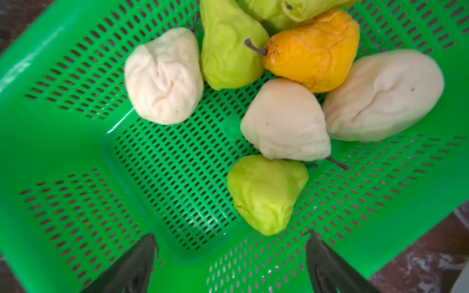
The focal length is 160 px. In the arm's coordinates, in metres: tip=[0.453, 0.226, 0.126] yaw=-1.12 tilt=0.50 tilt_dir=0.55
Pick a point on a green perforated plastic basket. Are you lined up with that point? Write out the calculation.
Green perforated plastic basket: at (75, 131)
Going straight down, the gripper lands at: (233, 204)
Offset right in the picture ~ -0.171 m
Offset up in the picture ~ 0.067 m
Picture right, in the arm's axes = (cos(yaw), sin(yaw)) = (cos(-1.12), sin(-1.12)) = (0.436, -0.900)
Picture up, in the arm's axes = (-sin(yaw), cos(yaw)) = (0.900, 0.436)
Move = offset right * picture right + offset up * picture up = -0.171 * (0.436, -0.900) + 0.067 * (0.900, 0.436) = (-0.014, 0.183) m
Target = tip + move = (0.453, 0.226) + (-0.014, 0.183) = (0.439, 0.409) m
Length of the move = sqrt((-0.014)**2 + 0.183**2) = 0.184 m
Lined up (within 0.02 m)? 0.184 >= 0.02, so no
